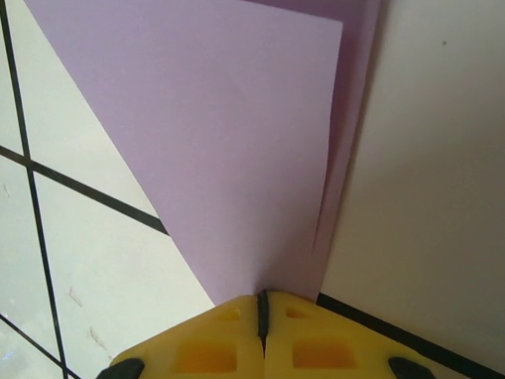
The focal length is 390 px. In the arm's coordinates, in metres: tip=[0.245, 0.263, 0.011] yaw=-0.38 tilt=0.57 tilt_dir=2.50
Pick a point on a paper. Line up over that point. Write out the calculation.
Paper: pixel (206, 78)
Spot straight below the gripper: (267, 312)
Offset right in the picture ≈ -0.012 m
Offset up in the picture ≈ 0.054 m
Picture right, in the arm's axes = (cos(yaw), sin(yaw)) = (cos(-0.38), sin(-0.38)) = (0.929, -0.371)
Picture up, in the arm's axes = (-sin(yaw), cos(yaw)) = (0.371, 0.929)
Move = offset right × picture right + offset up × picture up = -0.012 × (0.929, -0.371) + 0.054 × (0.371, 0.929) = (0.009, 0.055) m
Goal = tip + move = (0.245, 0.263) + (0.009, 0.055) = (0.254, 0.318) m
Distance to move = √(0.009² + 0.055²) = 0.056 m
Lined up before the move (within 0.02 m)? 0.056 ≥ 0.02, so no
